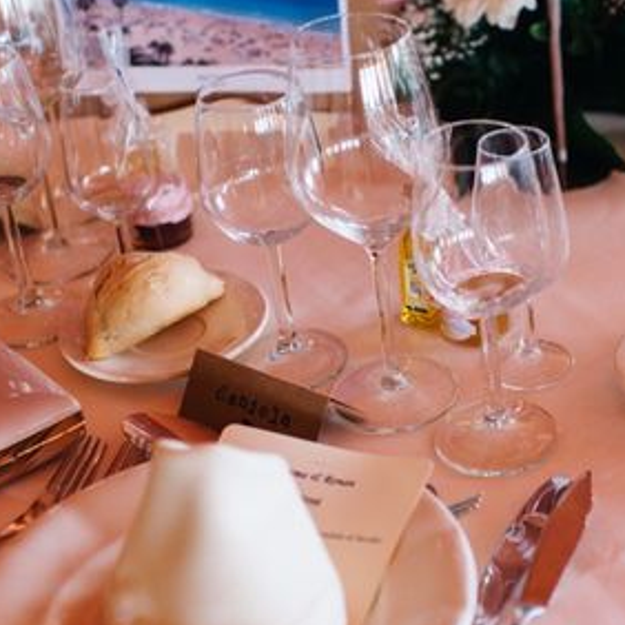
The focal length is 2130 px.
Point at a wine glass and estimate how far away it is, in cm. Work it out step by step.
Position in the image: (366, 187)
Edge pixels: (349, 14), (397, 431)
Size in the image = √((397 - 349)² + (431 - 14)²) = 420 px
Actual size ≈ 20.9 cm
Distance = focal length × actual size / size in the image = 2130 × 20.9 / 420 = 106.0 cm
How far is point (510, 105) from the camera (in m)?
1.306
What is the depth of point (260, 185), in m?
1.081
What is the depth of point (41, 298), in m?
1.182
